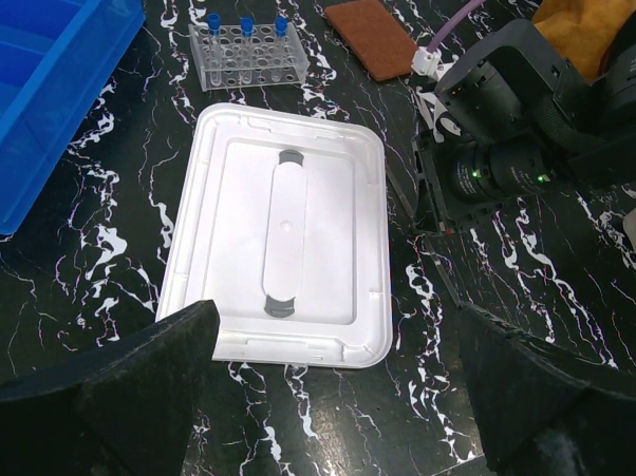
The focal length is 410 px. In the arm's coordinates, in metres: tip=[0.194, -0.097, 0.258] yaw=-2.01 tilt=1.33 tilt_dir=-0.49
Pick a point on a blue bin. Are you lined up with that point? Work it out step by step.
Blue bin: at (61, 46)
Going straight down, the gripper lands at: (276, 400)
Gap right in the image: about -0.230 m
Gap up in the image: about 0.291 m
Image right, in the arm's axes = (cos(yaw), sin(yaw)) = (cos(-2.01), sin(-2.01)) = (-0.425, -0.905)
Image up, in the arm's axes = (-sin(yaw), cos(yaw)) = (0.905, -0.425)
Move = gap right * image right + gap up * image up = -0.230 * (-0.425, -0.905) + 0.291 * (0.905, -0.425) = (0.361, 0.084) m
New position = tip + move = (0.194, -0.097) + (0.361, 0.084) = (0.555, -0.013) m
Length of the move = sqrt(0.361^2 + 0.084^2) = 0.371 m
Lined up (within 0.02 m)? 0.371 >= 0.02, so no
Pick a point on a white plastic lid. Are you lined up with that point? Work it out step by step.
White plastic lid: at (280, 236)
Going straight down, the gripper lands at: (276, 400)
Gap right in the image: about -0.009 m
Gap up in the image: about 0.164 m
Image right, in the arm's axes = (cos(yaw), sin(yaw)) = (cos(-2.01), sin(-2.01)) = (-0.425, -0.905)
Image up, in the arm's axes = (-sin(yaw), cos(yaw)) = (0.905, -0.425)
Move = gap right * image right + gap up * image up = -0.009 * (-0.425, -0.905) + 0.164 * (0.905, -0.425) = (0.152, -0.062) m
New position = tip + move = (0.194, -0.097) + (0.152, -0.062) = (0.346, -0.159) m
Length of the move = sqrt(0.152^2 + (-0.062)^2) = 0.164 m
Lined up (within 0.02 m)? 0.164 >= 0.02, so no
